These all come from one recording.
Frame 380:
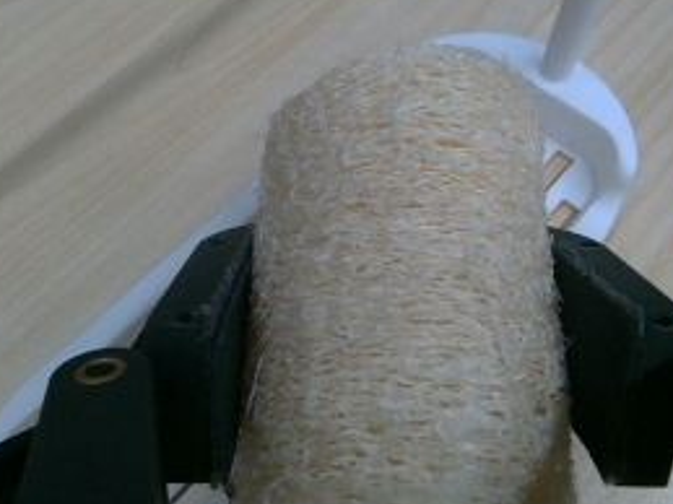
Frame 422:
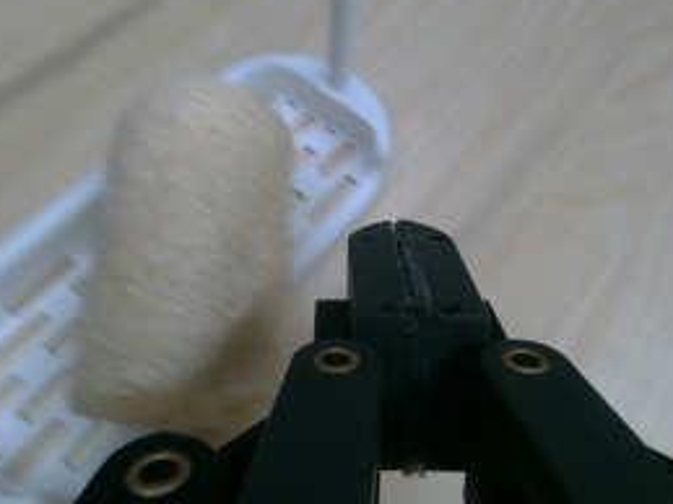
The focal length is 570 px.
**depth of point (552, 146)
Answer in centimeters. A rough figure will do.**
20 centimeters.

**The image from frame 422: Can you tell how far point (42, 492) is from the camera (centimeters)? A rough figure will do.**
14 centimeters.

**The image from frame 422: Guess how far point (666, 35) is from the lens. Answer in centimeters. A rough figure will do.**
24 centimeters.

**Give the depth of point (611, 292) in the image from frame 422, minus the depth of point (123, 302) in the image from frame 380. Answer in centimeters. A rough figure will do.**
7 centimeters.

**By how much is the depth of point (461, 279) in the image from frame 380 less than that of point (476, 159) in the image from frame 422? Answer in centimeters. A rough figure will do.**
14 centimeters.

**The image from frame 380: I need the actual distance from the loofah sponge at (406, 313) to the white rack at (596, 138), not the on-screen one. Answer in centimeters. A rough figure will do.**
9 centimeters.

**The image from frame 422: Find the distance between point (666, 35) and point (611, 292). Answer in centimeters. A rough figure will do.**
13 centimeters.

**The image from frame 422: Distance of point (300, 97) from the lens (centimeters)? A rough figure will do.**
20 centimeters.

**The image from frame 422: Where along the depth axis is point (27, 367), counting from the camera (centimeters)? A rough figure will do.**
16 centimeters.

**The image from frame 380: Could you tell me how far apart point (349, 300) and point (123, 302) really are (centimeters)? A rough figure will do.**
7 centimeters.

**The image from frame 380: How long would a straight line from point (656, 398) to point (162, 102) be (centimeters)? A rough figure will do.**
14 centimeters.

